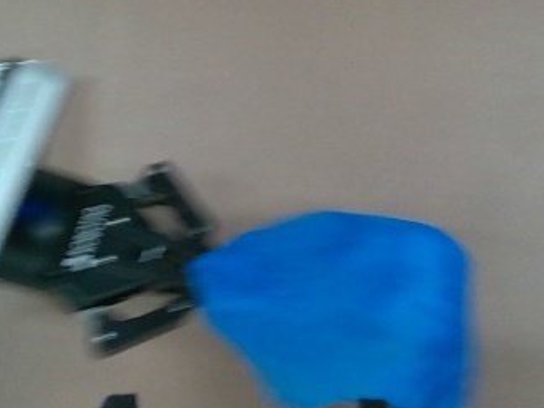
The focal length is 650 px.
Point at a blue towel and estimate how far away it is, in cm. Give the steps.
Pixel: (346, 308)
Edge pixels: (204, 310), (469, 316)
Apparent span = √((469 - 204)² + (316 - 310)²) = 265 px
True span ≈ 16.9 cm
Distance from the camera = focal length × true span / apparent span = 650 × 16.9 / 265 = 41.5 cm
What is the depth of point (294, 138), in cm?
60.3
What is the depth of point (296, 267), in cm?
40.0
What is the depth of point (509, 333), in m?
0.519
